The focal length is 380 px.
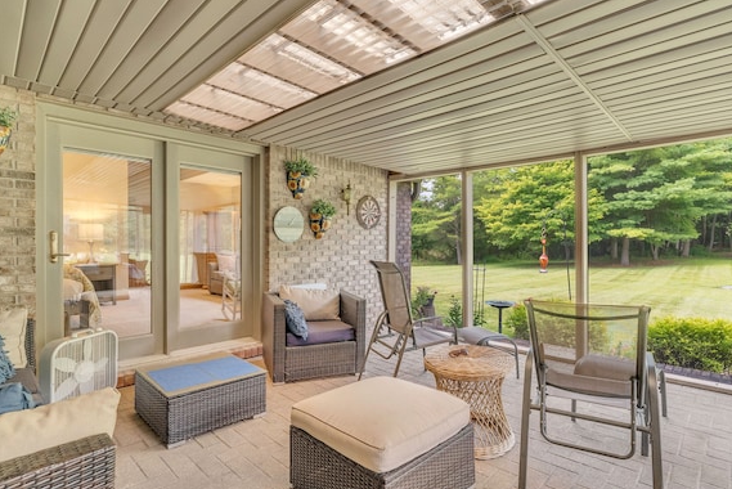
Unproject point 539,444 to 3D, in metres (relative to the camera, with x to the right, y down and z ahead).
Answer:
(1.18, 1.36, 2.60)

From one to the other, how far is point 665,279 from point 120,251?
614 cm

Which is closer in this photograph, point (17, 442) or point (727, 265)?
point (17, 442)

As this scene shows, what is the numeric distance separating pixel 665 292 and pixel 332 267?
13.5 ft

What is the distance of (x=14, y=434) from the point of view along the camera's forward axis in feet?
3.59

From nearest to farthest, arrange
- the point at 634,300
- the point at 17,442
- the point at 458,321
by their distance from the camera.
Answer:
the point at 17,442 → the point at 634,300 → the point at 458,321

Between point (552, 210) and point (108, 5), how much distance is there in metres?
5.35

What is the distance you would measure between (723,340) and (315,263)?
4541 millimetres

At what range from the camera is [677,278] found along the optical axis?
4513 mm

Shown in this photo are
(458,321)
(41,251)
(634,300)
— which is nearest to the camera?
(41,251)

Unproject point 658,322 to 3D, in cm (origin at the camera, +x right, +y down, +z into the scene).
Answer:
(337, 90, 441)

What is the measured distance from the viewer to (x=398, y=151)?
185 inches

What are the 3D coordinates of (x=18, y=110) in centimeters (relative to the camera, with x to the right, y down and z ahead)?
(-271, -105, 298)

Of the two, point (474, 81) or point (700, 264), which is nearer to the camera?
point (474, 81)

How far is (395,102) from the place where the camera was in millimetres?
3073

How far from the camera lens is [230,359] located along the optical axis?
10.2 ft

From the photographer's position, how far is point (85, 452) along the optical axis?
1132 millimetres

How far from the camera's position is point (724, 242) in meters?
4.08

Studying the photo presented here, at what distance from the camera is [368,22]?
6.73 feet

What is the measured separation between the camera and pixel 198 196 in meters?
4.25

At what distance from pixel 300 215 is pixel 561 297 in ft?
12.3

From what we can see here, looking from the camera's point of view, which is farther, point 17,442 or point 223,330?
point 223,330

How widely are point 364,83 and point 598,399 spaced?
2.53m
